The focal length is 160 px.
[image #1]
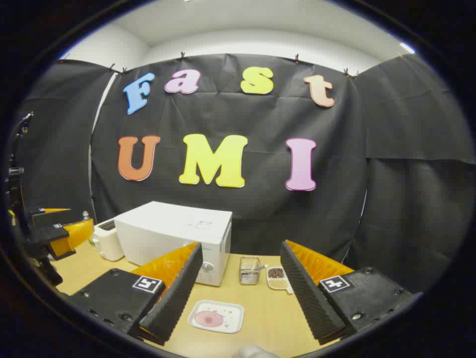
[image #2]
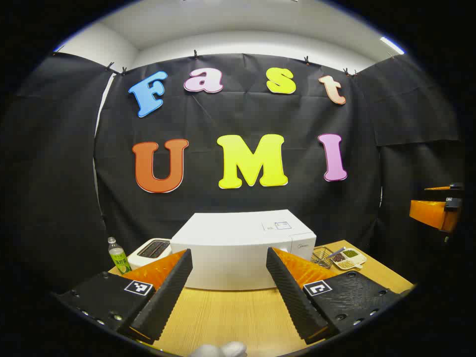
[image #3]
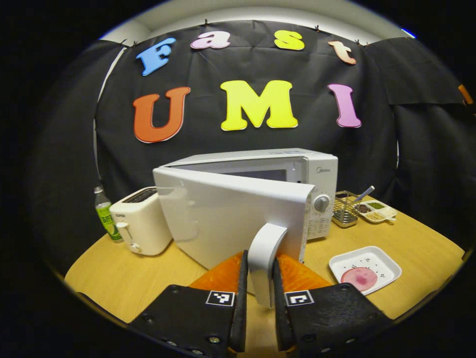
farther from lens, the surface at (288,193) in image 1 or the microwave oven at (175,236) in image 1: The surface at (288,193) in image 1.
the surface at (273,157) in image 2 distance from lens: 29.7in.
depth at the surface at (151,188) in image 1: 30.7in.
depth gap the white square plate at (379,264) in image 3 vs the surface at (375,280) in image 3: 1.4in.
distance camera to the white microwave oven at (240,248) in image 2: 14.2in.
